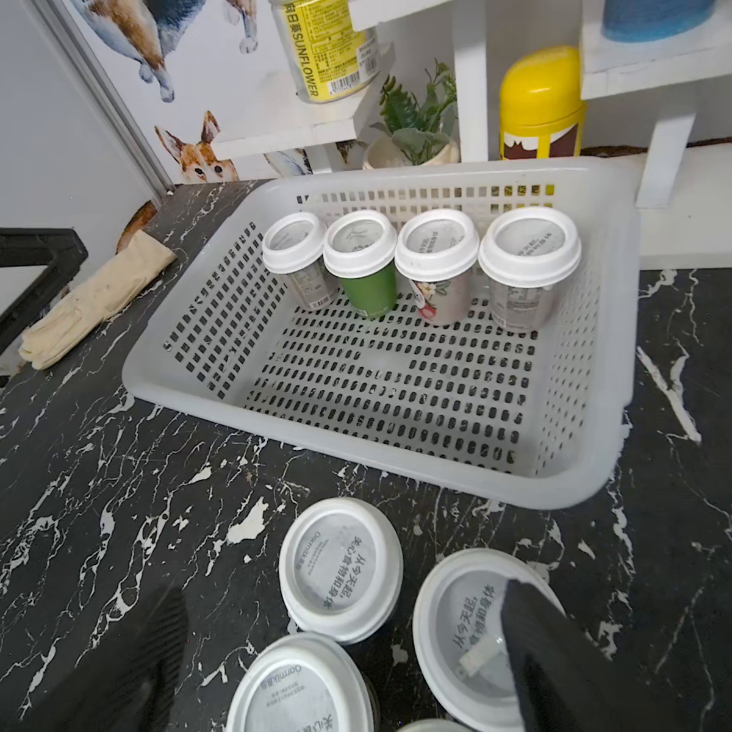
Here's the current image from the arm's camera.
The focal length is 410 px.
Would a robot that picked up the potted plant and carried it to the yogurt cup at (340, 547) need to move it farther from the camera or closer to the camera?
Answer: closer
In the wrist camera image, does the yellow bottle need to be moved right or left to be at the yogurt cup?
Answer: left
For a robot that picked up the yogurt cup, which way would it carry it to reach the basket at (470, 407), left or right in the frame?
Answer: right
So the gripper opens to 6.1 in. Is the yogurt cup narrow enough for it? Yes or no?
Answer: yes
